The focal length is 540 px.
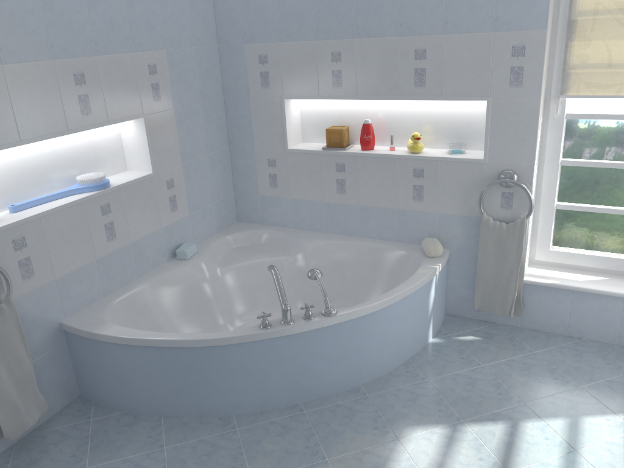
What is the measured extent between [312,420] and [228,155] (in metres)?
1.95

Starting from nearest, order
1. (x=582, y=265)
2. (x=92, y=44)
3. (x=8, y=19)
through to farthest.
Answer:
1. (x=8, y=19)
2. (x=92, y=44)
3. (x=582, y=265)

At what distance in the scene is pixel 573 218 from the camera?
3072 millimetres

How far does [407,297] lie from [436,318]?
1.41 feet

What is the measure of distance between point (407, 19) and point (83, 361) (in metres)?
2.46

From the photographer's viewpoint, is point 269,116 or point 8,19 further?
point 269,116

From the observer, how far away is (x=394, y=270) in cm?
333

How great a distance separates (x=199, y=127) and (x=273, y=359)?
1.64 meters

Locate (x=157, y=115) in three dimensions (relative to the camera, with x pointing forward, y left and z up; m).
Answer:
(3.11, 0.89, 0.68)

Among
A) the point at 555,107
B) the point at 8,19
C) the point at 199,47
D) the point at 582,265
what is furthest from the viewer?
the point at 199,47

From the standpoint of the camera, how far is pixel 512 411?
255cm

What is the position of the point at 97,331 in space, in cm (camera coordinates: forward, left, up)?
(257, 102, -46)

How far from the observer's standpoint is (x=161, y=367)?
100 inches

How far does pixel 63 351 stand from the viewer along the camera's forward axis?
107 inches

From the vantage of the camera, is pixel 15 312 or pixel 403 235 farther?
pixel 403 235

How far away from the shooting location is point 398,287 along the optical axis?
111 inches

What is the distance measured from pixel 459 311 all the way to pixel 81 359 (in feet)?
7.18

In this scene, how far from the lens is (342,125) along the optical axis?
347 centimetres

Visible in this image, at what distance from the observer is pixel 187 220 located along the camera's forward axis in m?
3.45

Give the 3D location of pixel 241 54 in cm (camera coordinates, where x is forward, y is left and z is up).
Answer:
(346, 45, 115)

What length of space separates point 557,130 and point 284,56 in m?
1.64

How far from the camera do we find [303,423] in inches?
100
